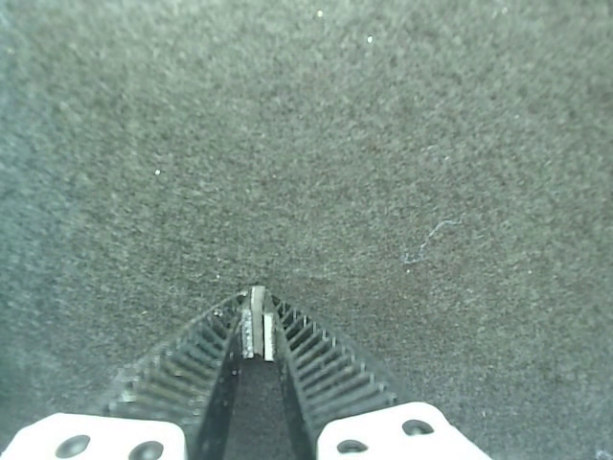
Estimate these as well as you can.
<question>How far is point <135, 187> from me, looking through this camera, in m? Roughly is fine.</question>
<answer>about 0.13 meters</answer>
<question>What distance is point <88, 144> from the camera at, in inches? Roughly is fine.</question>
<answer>about 5 inches</answer>
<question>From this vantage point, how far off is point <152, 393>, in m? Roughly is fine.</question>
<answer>about 0.08 meters</answer>
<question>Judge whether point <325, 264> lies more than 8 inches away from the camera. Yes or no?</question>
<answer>no</answer>
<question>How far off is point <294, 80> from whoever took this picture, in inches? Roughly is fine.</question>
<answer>about 5 inches</answer>
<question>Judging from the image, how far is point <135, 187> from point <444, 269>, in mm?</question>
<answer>about 96 millimeters</answer>
